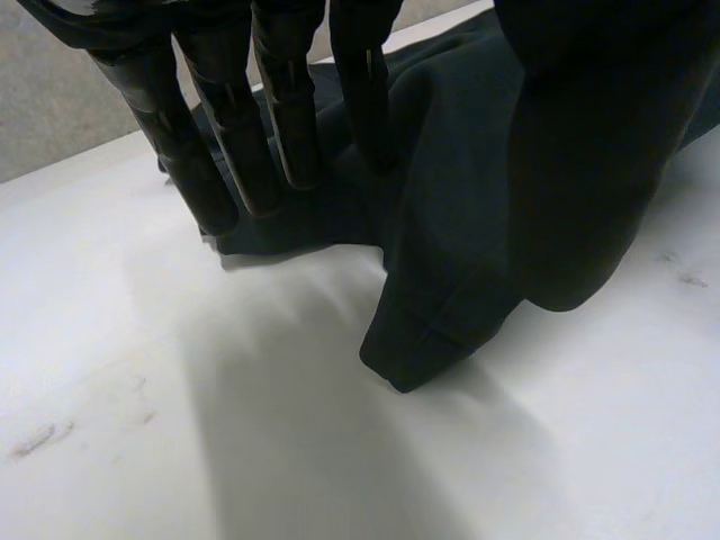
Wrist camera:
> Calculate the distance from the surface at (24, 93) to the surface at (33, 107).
They're about 1.8 centimeters apart.
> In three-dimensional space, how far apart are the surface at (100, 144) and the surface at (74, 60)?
Approximately 11.1 centimeters.
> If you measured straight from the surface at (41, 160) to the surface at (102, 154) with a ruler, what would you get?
approx 9.4 centimeters
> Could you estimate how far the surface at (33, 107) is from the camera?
Close to 58.6 centimeters.
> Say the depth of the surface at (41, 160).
Looks like 61.5 centimeters.
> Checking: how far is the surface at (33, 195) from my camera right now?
54.3 centimeters.
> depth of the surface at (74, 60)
It's 58.4 centimeters away.
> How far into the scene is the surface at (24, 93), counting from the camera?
Maybe 57.6 centimeters.
